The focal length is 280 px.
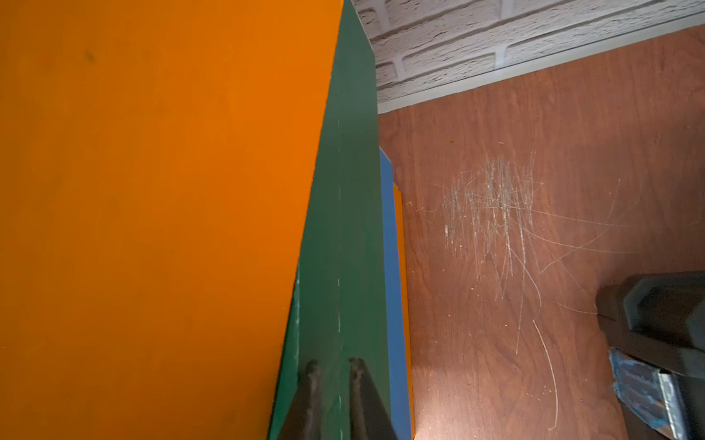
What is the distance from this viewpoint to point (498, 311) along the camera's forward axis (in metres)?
0.38

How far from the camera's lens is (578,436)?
330mm

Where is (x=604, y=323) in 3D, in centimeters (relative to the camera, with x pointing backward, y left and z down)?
(-30.8, -26.7, 10.3)

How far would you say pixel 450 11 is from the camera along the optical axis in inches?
13.64

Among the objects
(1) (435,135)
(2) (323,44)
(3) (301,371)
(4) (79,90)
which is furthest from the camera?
(1) (435,135)

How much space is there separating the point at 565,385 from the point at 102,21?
0.47m

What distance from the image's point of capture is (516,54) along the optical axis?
1.345 feet

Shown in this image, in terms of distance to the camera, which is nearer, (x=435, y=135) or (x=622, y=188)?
(x=622, y=188)

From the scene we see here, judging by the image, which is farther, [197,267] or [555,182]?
[555,182]

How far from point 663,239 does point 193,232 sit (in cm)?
46.6

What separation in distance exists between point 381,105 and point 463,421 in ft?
1.51

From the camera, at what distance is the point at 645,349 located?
22.5 centimetres

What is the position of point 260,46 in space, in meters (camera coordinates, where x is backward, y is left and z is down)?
(-0.082, 0.028, -0.048)

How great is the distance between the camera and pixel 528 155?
39.3 centimetres

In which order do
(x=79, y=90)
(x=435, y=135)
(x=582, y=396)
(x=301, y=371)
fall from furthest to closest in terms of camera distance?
1. (x=435, y=135)
2. (x=582, y=396)
3. (x=301, y=371)
4. (x=79, y=90)

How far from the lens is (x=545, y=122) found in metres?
0.39

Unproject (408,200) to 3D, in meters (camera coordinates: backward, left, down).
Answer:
(-0.446, -0.088, -0.029)

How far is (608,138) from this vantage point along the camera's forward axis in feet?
1.19

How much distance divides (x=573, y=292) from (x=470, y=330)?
128 millimetres

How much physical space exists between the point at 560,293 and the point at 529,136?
7.70 inches

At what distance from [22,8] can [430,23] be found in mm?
408

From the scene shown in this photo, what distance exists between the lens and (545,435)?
34.1cm

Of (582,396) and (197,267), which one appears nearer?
(197,267)
